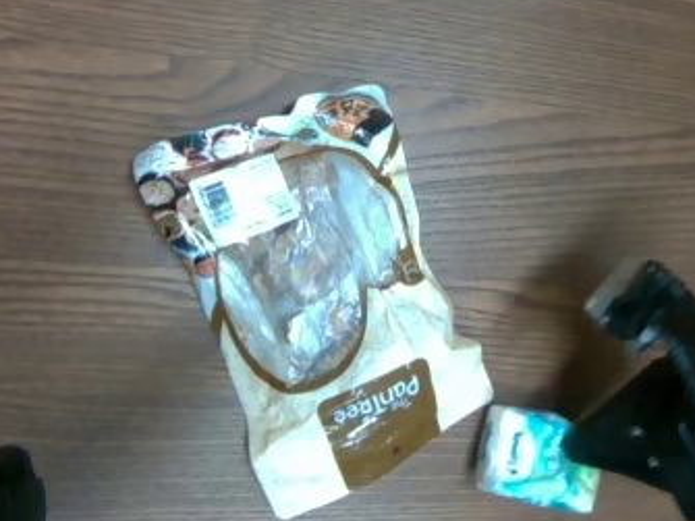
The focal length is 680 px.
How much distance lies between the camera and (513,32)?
0.443m

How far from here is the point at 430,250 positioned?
426mm

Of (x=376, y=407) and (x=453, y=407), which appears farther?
(x=453, y=407)

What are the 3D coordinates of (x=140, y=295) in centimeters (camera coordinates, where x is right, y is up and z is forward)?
(-11.6, -2.0, 38.6)

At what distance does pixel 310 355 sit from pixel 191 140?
0.136 metres

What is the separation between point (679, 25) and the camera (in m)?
0.475

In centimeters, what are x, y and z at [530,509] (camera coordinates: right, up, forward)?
(12.1, -16.4, 43.9)

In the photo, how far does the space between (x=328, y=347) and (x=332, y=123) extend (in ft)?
0.423

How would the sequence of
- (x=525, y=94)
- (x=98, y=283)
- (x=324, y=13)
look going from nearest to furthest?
(x=98, y=283)
(x=324, y=13)
(x=525, y=94)

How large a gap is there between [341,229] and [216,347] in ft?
0.326

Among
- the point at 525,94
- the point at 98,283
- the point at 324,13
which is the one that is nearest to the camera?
the point at 98,283

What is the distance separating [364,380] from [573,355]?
158 millimetres

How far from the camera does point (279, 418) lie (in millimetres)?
385

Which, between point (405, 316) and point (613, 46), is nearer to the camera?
point (405, 316)

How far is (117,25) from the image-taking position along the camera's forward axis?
1.267 feet

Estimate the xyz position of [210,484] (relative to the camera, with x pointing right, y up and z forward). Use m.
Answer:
(-0.078, -0.129, 0.393)

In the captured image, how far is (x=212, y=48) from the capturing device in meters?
0.398

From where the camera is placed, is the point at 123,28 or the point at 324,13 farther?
the point at 324,13

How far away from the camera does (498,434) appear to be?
0.407m

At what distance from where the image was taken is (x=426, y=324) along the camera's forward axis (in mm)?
395

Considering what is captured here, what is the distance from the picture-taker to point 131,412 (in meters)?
0.384

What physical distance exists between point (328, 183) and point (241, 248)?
2.40 inches

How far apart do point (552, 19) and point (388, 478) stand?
322mm
